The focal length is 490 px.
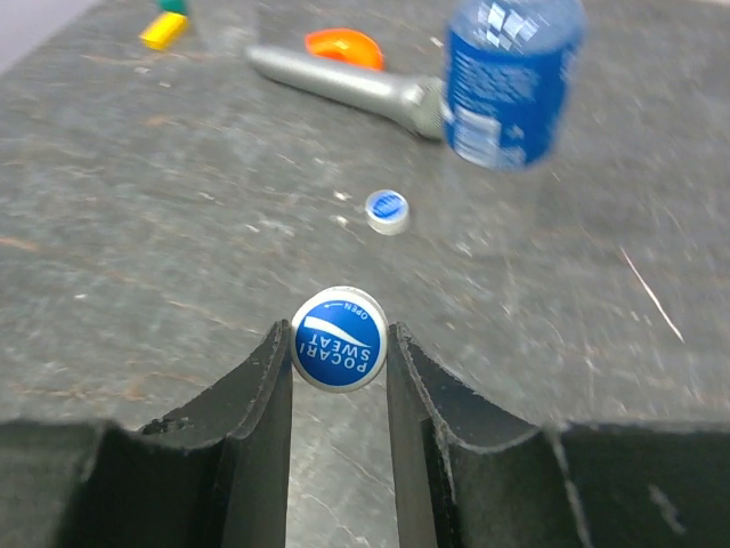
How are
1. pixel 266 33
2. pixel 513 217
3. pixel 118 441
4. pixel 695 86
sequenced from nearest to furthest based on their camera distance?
pixel 118 441
pixel 513 217
pixel 695 86
pixel 266 33

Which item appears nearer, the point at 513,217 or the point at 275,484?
the point at 275,484

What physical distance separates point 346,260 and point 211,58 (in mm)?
314

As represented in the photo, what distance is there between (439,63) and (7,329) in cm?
44.0

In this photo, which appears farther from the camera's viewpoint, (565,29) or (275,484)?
(565,29)

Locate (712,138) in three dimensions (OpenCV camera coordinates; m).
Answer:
(0.261, -0.102, 0.377)

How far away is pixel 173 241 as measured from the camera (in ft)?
1.326

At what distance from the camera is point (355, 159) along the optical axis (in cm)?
42.0

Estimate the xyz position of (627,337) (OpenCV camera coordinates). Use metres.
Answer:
(0.163, 0.039, 0.309)

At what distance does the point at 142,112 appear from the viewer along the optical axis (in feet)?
1.639

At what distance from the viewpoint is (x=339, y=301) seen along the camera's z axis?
135 mm

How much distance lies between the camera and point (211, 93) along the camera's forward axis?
497 millimetres

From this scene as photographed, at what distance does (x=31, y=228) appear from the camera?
43.8cm

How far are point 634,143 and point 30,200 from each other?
1.755 ft

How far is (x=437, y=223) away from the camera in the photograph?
1.226ft

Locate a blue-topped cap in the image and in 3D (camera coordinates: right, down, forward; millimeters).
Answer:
(339,340), at (-7, 18, 134)

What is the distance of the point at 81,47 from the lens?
584 millimetres

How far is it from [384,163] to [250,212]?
0.391 ft
